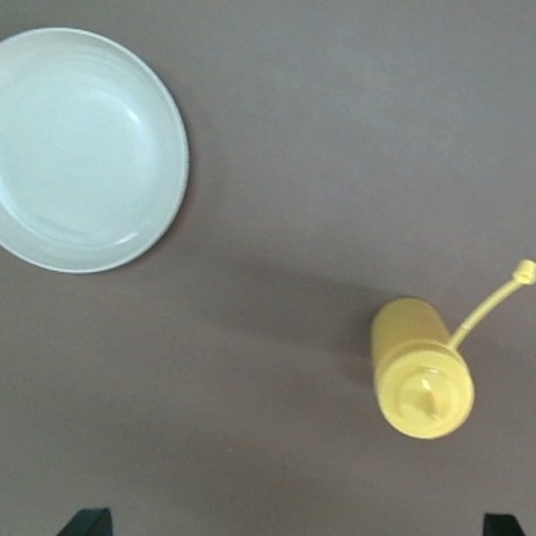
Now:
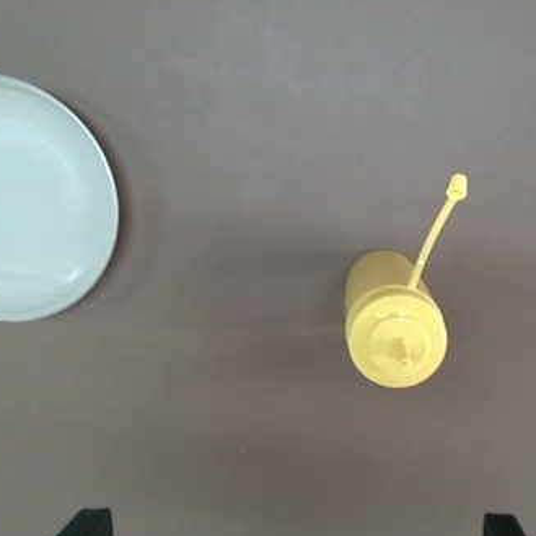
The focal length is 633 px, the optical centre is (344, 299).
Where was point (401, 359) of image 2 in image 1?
[430, 413]
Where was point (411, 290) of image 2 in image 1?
[450, 351]
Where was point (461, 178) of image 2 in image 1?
[531, 264]
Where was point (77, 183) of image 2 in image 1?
[149, 157]
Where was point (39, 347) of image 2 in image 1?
[65, 301]
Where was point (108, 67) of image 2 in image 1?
[211, 59]
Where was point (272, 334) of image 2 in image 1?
[291, 348]
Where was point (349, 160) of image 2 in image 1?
[410, 207]
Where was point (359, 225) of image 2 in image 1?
[402, 269]
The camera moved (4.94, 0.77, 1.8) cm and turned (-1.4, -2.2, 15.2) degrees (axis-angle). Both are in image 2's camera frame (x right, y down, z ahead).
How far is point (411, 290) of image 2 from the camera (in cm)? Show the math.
Match in image 1: (450, 351)
Lens distortion: small
Without the rotation = (450, 351) rotated by (1.4, 2.2, -15.2) degrees = (483, 303)
Disparity in x = 483 - 411 = 72 px
Pixels from centre = 483 - 344 = 139 px
Depth = (focal length * move right - pixels from centre * move ahead) / disparity = (633 * 4.94 - 139 * 1.8) / 72 = (3127.02 - 250.2) / 72 = 2876.82 / 72 = 40.0 cm
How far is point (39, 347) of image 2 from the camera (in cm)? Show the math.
Match in image 1: (65, 301)
Lens distortion: small
Without the rotation = (65, 301) rotated by (1.4, 2.2, -15.2) degrees = (102, 354)
Disparity in x = 102 - 39 = 63 px
Pixels from centre = 102 - 344 = -242 px
Depth = (focal length * move right - pixels from centre * move ahead) / disparity = (633 * 4.94 - (-242) * 1.8) / 63 = (3127.02 - (-435.6)) / 63 = 3562.62 / 63 = 56.5 cm
